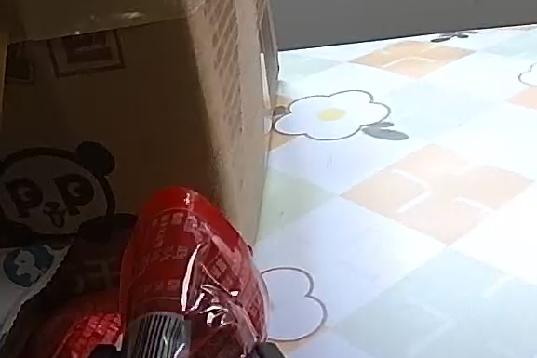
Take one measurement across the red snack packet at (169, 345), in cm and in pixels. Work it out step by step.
Real size ≈ 2.5 cm
Endpoints: (124, 343), (251, 350)
Size in pixels = √((251 − 124)² + (350 − 343)²) = 127 px
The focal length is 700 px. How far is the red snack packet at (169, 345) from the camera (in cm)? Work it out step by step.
Depth = focal length × real size ÷ size in pixels = 700 × 2.5 ÷ 127 = 13.8 cm
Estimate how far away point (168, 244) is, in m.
0.146
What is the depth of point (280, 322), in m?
0.214
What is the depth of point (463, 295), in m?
0.204
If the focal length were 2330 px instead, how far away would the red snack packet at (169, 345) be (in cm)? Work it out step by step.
Depth = focal length × real size ÷ size in pixels = 2330 × 2.5 ÷ 127 = 45.9 cm
